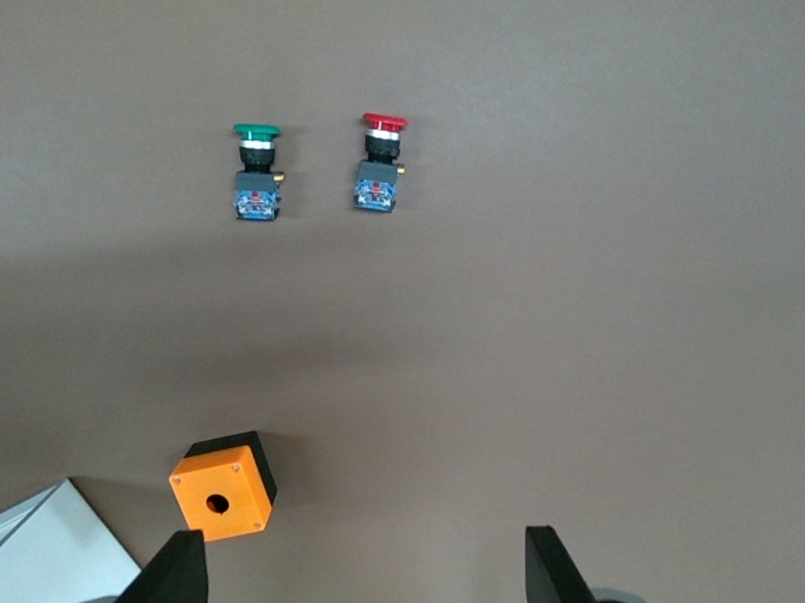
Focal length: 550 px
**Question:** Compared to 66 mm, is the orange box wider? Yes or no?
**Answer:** yes

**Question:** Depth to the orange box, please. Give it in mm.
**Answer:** 508 mm

